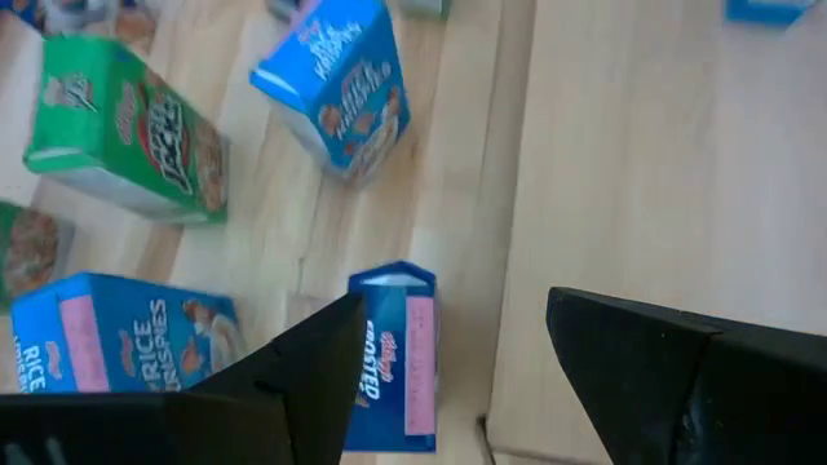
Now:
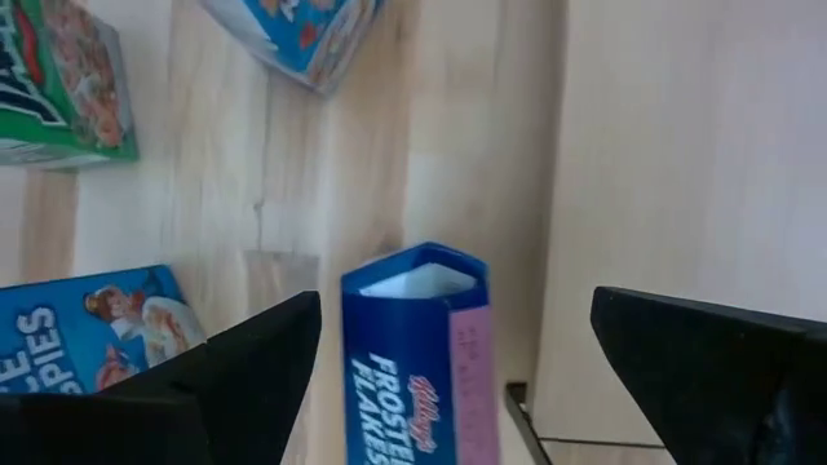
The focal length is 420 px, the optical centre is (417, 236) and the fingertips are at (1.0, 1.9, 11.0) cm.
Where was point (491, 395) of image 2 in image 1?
[431, 354]
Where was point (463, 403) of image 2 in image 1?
[411, 353]
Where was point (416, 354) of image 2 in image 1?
[386, 321]
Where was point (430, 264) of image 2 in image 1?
[402, 278]
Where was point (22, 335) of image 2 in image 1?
[149, 313]
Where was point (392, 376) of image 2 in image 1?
[371, 332]
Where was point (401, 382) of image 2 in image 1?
[376, 335]
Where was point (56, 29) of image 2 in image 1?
[199, 138]
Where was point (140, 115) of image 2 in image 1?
[232, 194]
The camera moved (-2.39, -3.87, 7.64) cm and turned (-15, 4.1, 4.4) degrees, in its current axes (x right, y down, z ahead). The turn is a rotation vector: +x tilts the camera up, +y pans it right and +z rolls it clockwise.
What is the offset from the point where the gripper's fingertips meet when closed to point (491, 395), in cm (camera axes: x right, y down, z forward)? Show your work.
In image 1: (431, 354)
Lens distortion: small
With the camera's turn undone = (431, 354) rotated by (15, -4.1, -4.4) degrees = (405, 241)
Disparity in y = 241 − 395 = -154 px
Pixels from centre = 241 − 236 = 5 px
Depth = (focal length × move down − pixels from centre × move ahead) / disparity = (420 × (-3.87) − 5 × 7.64) / (-154) = (-1625.4 − 38.2) / (-154) = -1663.6 / (-154) = 10.8 cm
Right of the camera = (x − centre x) × depth / focal length = (491 − 417) × 10.8 / 420 = 1.9 cm
Down from the camera = (y − centre y) × depth / focal length = (395 − 236) × 10.8 / 420 = 4.1 cm
From the fingertips = (right, down, depth) − fingertips = (1.9, 4.1, 10.8) − (1.0, 1.9, 11.0) = (0.9, 2.2, -0.2) cm
Is that point where the fingertips would close? no
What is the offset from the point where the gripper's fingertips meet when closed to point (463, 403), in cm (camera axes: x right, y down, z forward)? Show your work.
In image 1: (411, 353)
Lens distortion: small
With the camera's turn undone = (411, 353) rotated by (15, -4.1, -4.4) degrees = (386, 242)
Disparity in y = 242 − 403 = -161 px
Pixels from centre = 242 − 236 = 6 px
Depth = (focal length × move down − pixels from centre × move ahead) / disparity = (420 × (-3.87) − 6 × 7.64) / (-161) = (-1625.4 − 45.84) / (-161) = -1671.24 / (-161) = 10.4 cm
Right of the camera = (x − centre x) × depth / focal length = (463 − 417) × 10.4 / 420 = 1.1 cm
Down from the camera = (y − centre y) × depth / focal length = (403 − 236) × 10.4 / 420 = 4.1 cm
From the fingertips = (right, down, depth) − fingertips = (1.1, 4.1, 10.4) − (1.0, 1.9, 11.0) = (0.1, 2.2, -0.6) cm
Is that point where the fingertips would close? no
